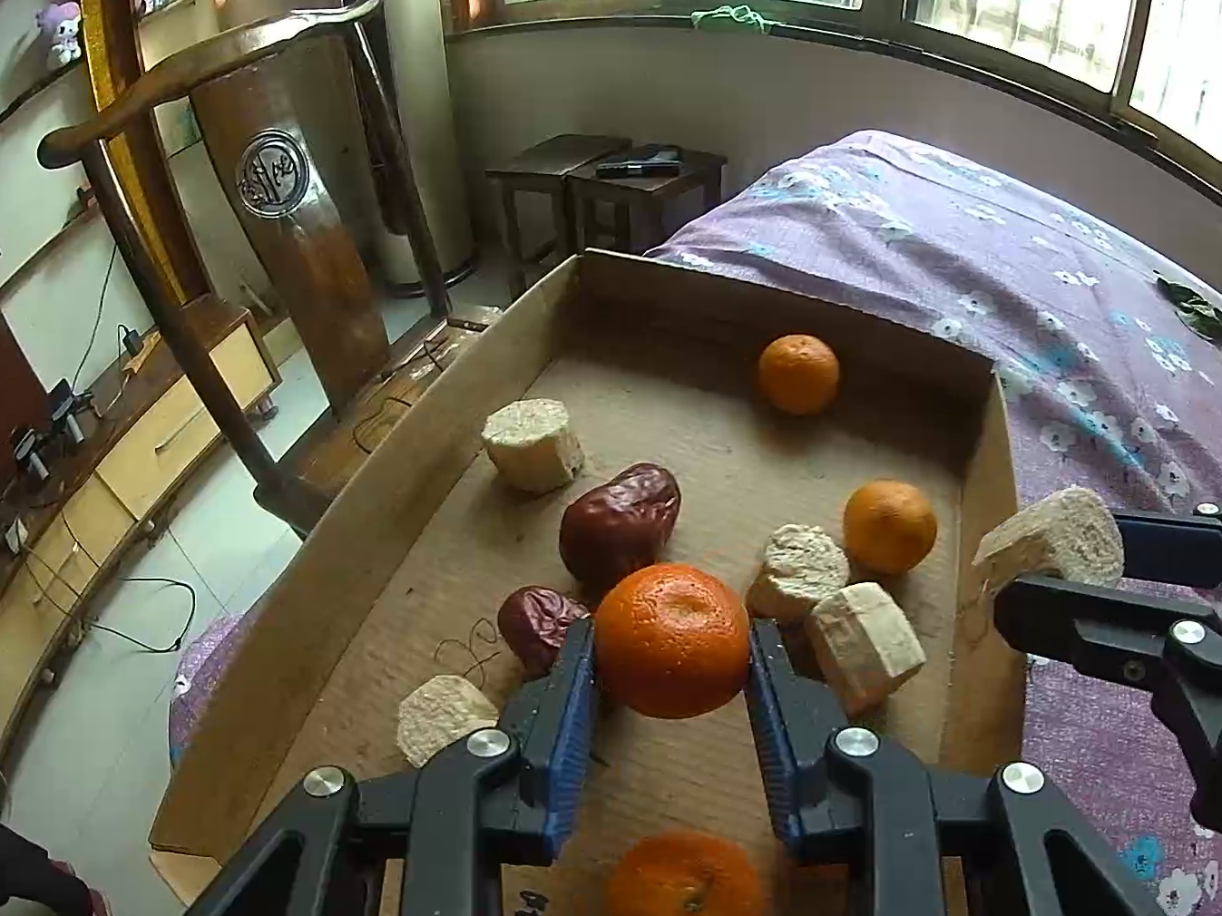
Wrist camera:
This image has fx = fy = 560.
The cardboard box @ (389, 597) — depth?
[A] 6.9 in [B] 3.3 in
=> A
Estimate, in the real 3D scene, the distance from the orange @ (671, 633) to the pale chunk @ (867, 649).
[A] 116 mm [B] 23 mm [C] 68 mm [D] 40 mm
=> C
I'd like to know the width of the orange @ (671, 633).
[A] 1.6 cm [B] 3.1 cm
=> B
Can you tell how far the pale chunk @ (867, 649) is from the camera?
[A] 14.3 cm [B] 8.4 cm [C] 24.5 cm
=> A
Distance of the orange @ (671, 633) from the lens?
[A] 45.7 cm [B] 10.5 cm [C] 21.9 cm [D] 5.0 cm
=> B
